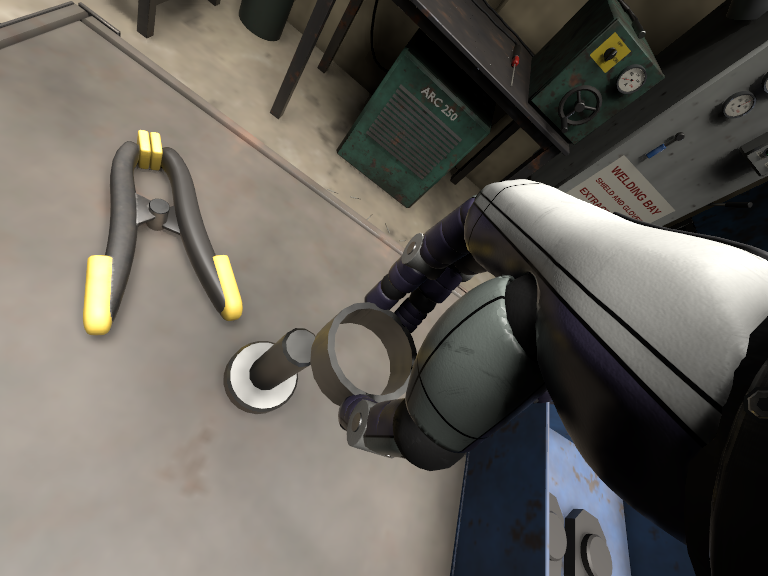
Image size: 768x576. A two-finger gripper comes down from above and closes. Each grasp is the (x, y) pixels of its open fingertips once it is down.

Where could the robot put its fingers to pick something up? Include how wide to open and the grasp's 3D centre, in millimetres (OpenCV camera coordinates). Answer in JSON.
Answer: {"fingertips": [[87, 230], [216, 233]], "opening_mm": 82, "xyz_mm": [-169, -42, 274]}

